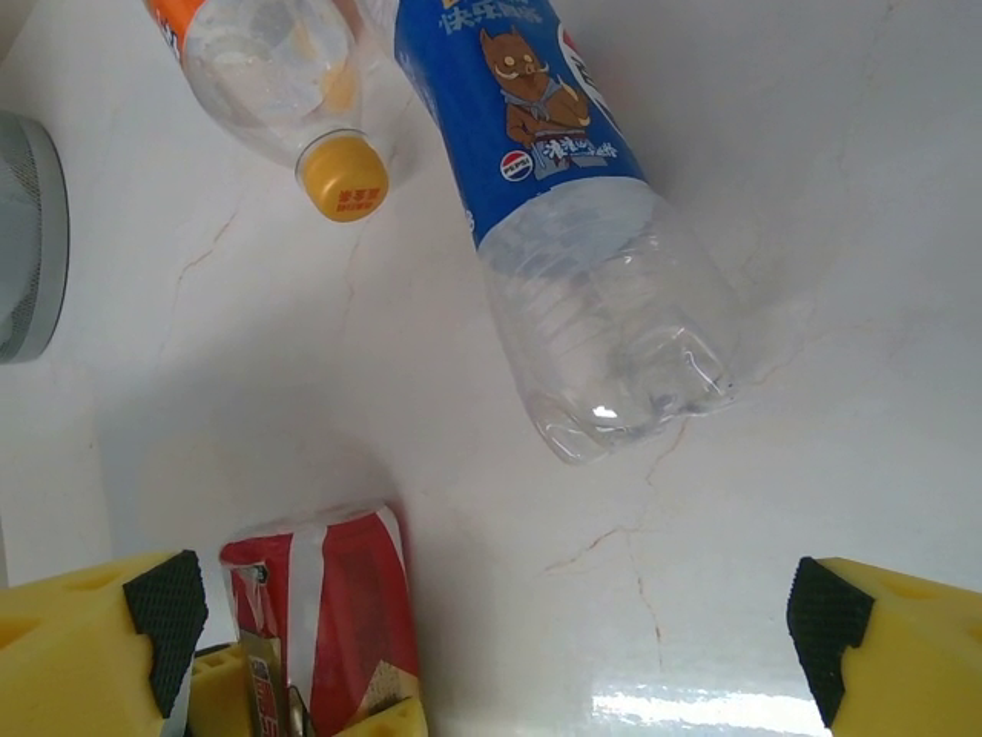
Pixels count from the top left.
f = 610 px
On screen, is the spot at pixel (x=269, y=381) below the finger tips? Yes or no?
no

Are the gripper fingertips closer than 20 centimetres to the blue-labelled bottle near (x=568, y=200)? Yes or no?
yes

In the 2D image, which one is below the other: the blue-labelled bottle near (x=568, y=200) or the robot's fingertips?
the robot's fingertips

